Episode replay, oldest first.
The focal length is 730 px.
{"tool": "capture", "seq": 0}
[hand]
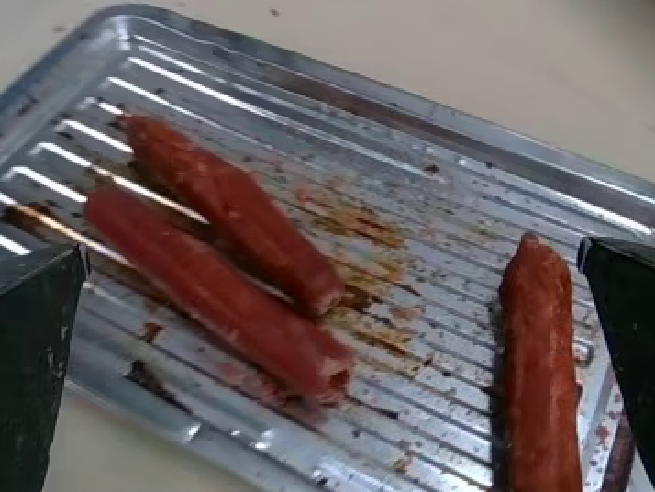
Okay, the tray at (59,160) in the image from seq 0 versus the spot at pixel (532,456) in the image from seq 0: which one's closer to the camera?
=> the spot at pixel (532,456) in the image from seq 0
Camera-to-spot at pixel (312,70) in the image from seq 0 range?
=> ~27.7 centimeters
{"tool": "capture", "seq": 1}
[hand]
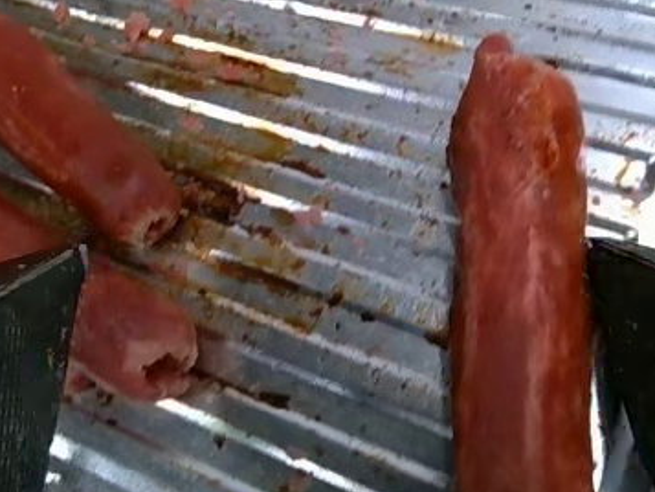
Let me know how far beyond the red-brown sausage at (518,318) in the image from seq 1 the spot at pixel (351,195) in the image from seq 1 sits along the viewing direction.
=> ~3.0 centimeters
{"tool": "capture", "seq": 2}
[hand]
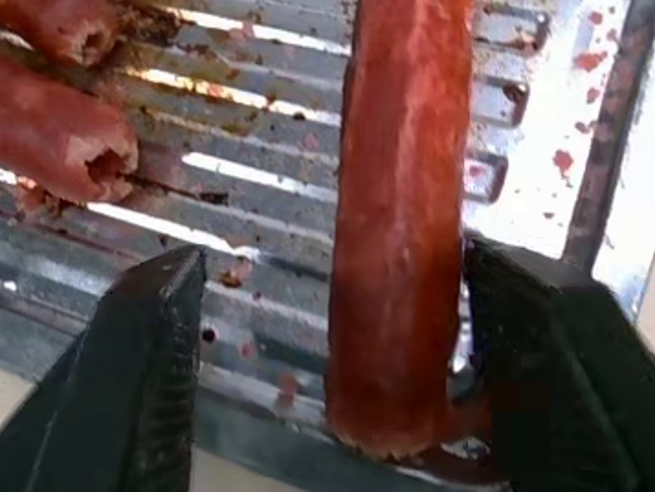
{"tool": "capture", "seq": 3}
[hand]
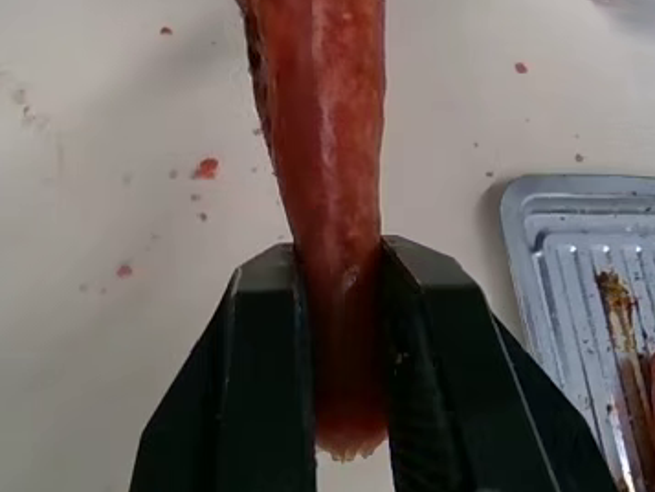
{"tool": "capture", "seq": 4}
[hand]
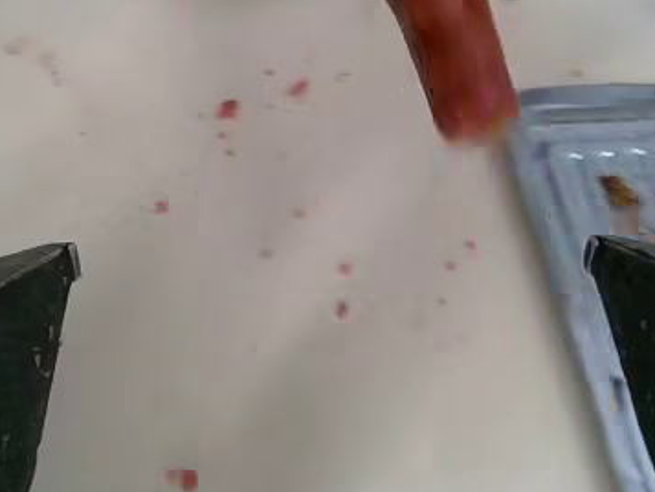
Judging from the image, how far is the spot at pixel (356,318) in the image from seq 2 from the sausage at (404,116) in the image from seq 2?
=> ~2.8 centimeters
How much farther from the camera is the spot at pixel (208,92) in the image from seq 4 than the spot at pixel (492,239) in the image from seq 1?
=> 13.2 centimeters
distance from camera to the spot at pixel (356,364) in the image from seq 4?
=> ~21.6 centimeters
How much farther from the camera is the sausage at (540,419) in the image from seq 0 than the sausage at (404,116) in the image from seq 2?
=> 8.2 centimeters
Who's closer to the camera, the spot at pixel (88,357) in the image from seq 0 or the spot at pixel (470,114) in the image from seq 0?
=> the spot at pixel (88,357) in the image from seq 0
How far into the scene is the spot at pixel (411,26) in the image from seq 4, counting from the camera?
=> ~13.2 centimeters
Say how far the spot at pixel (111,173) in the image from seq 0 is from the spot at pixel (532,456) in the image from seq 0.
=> ~16.1 centimeters
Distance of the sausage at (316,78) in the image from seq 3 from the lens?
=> ~9.1 centimeters
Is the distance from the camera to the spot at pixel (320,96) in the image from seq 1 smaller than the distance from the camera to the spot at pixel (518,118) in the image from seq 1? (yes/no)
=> no
